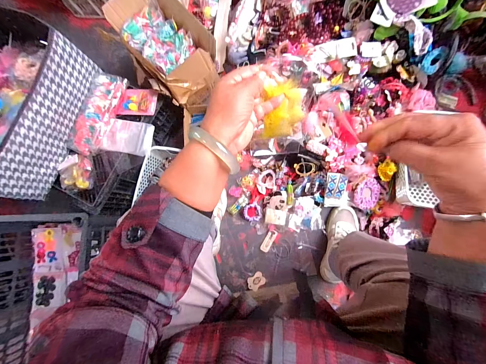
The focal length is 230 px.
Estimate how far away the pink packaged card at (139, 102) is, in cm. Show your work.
Endpoints: (118, 102), (157, 102)
Actual span: about 11.0 cm
Span in pixels = 157 - 118 = 39 px
Depth = focal length * actual span / span in pixels = 230 * 11.0 / 39 = 64.9 cm
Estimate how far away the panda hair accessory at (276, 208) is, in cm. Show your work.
Endpoints: (278, 191), (275, 225)
Actual span: about 11.0 cm
Span in pixels = sqrt((278 - 275)^2 + (225 - 191)^2) = 34 px
Depth = focal length * actual span / span in pixels = 230 * 11.0 / 34 = 74.4 cm
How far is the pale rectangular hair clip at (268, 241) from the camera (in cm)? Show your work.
Endpoints: (274, 230), (263, 251)
Actual span: about 8.1 cm
Span in pixels = sqrt((274 - 263)^2 + (251 - 230)^2) = 24 px
Depth = focal length * actual span / span in pixels = 230 * 8.1 / 24 = 77.6 cm
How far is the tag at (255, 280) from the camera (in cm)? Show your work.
Endpoints: (247, 288), (264, 276)
Actual span: about 6.4 cm
Span in pixels = sqrt((264 - 247)^2 + (288 - 276)^2) = 21 px
Depth = focal length * actual span / span in pixels = 230 * 6.4 / 21 = 70.1 cm
